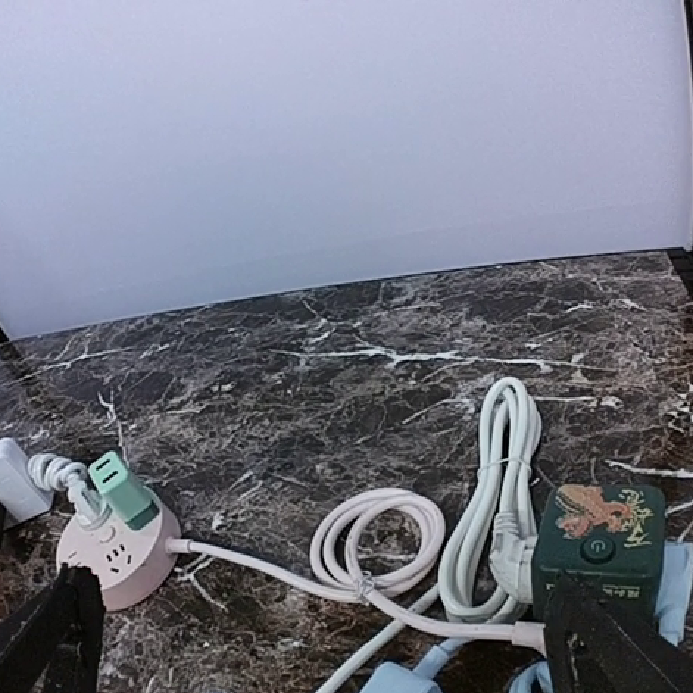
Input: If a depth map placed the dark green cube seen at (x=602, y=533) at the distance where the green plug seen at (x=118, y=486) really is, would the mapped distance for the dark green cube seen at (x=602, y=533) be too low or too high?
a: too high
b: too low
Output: a
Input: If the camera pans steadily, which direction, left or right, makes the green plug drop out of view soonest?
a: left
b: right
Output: b
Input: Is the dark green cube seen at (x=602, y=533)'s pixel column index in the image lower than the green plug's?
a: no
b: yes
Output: a
